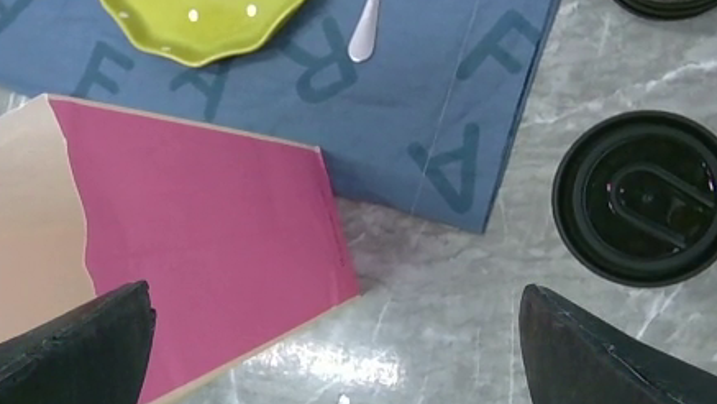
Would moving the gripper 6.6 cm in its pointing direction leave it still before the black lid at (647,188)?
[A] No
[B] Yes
[B] Yes

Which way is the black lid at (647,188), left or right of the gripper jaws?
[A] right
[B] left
[A] right

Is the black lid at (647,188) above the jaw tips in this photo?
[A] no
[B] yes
[B] yes

